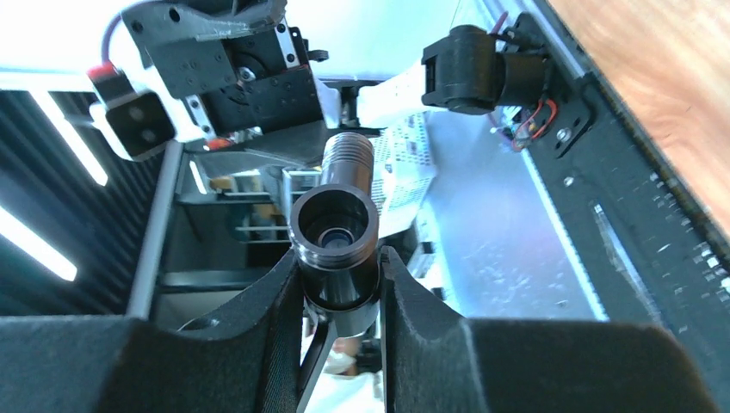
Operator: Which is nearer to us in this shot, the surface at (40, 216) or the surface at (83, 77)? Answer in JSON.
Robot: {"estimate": "surface at (83, 77)"}
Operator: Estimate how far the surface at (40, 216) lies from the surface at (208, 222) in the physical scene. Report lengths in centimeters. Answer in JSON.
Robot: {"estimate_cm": 190.3}
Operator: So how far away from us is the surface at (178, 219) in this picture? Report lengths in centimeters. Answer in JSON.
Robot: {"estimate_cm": 441.8}
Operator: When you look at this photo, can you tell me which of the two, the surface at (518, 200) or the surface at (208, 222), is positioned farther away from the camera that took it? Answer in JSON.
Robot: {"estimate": "surface at (208, 222)"}
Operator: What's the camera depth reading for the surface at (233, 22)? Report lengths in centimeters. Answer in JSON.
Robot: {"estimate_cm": 18.5}
